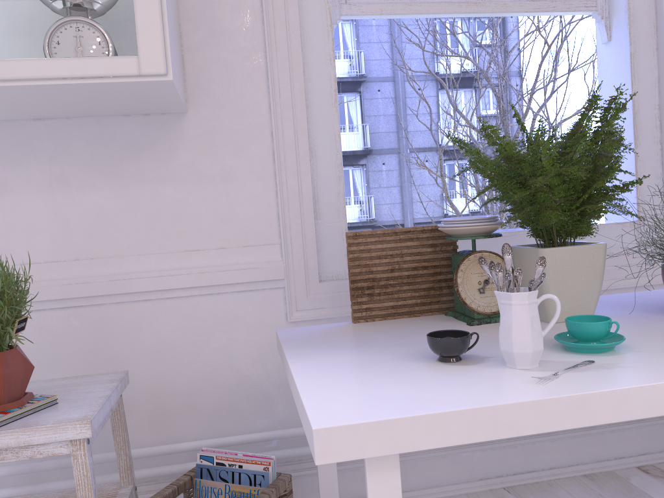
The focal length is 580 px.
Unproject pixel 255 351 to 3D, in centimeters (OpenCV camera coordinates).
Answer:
(-23, 31, 176)

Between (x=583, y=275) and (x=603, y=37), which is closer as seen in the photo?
(x=583, y=275)

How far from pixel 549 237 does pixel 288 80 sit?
2.92ft

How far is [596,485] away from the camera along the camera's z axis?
5.90ft

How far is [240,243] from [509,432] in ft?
3.62

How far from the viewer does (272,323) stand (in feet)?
5.78

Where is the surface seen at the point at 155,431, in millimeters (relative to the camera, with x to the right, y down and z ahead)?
(-528, 545, 1718)

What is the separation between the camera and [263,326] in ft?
5.76

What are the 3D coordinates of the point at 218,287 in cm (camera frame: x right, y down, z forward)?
(-34, 12, 172)

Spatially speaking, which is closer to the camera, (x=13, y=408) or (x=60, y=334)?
(x=13, y=408)

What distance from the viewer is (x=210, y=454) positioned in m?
1.47

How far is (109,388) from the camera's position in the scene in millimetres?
1352

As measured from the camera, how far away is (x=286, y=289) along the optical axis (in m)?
1.75

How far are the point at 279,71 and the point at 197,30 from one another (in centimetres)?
26

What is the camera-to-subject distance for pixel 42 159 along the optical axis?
1.64 meters

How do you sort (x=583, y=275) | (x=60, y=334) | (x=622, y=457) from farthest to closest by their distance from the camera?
(x=622, y=457) > (x=60, y=334) > (x=583, y=275)

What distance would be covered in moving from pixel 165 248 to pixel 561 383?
3.94ft

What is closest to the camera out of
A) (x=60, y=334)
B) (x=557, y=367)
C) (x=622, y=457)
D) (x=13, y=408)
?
(x=557, y=367)

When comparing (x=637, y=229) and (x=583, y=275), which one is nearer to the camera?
(x=583, y=275)

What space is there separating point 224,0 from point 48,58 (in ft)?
2.03

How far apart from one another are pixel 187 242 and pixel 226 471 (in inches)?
26.0

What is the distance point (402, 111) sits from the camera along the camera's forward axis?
5.22 metres

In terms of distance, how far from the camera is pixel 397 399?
2.80 feet
